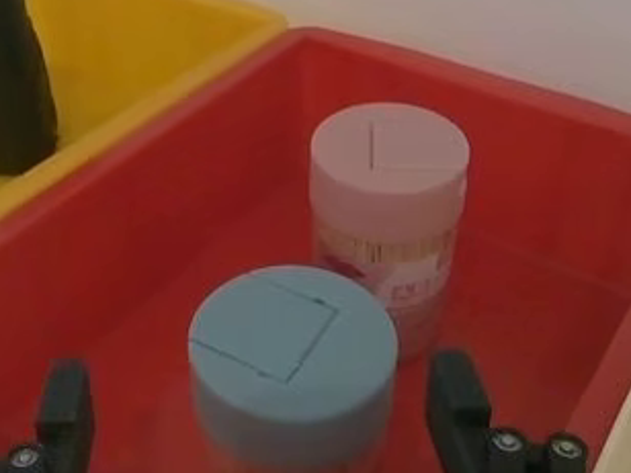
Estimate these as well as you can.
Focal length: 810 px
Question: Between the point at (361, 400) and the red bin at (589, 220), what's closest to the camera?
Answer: the point at (361, 400)

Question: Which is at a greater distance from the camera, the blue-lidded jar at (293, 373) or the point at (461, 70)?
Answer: the point at (461, 70)

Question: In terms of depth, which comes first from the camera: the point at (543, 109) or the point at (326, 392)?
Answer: the point at (326, 392)

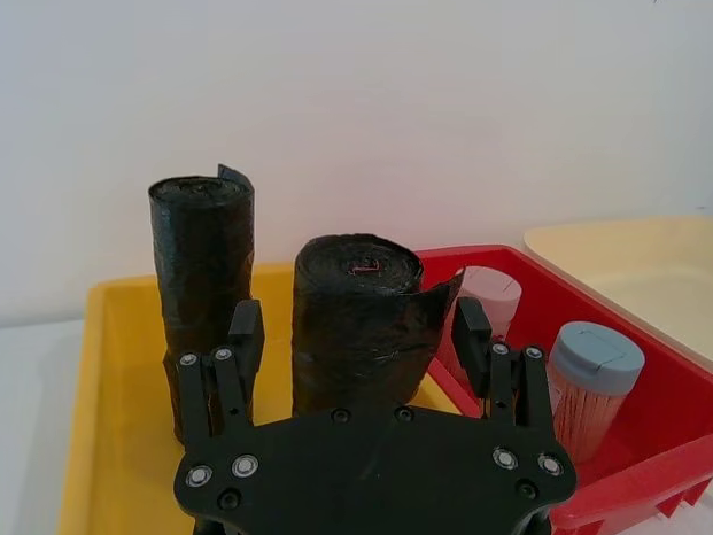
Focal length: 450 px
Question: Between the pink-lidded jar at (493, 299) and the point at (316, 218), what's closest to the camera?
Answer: the pink-lidded jar at (493, 299)

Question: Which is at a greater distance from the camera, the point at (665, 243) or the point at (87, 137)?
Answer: the point at (665, 243)

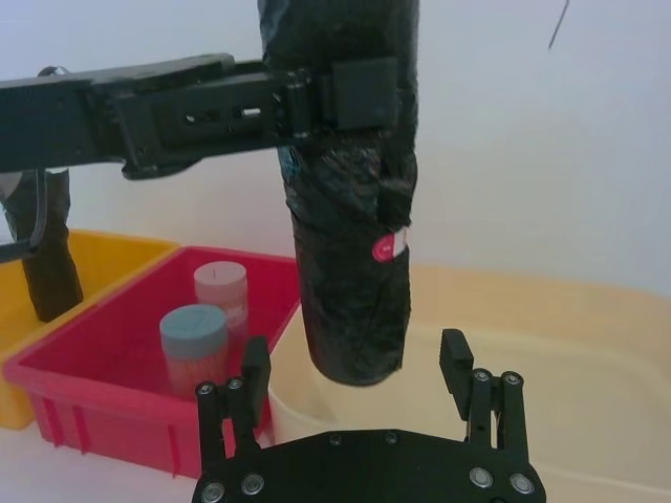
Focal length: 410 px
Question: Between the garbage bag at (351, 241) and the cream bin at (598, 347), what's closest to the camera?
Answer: the garbage bag

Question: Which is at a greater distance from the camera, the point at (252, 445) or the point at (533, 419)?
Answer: the point at (533, 419)

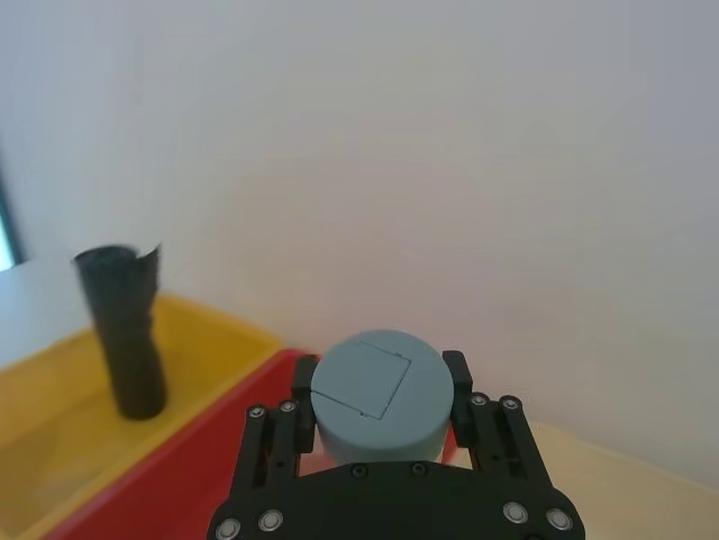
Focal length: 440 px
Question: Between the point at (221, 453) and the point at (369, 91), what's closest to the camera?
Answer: the point at (221, 453)

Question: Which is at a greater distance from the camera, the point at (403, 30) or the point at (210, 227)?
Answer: the point at (210, 227)

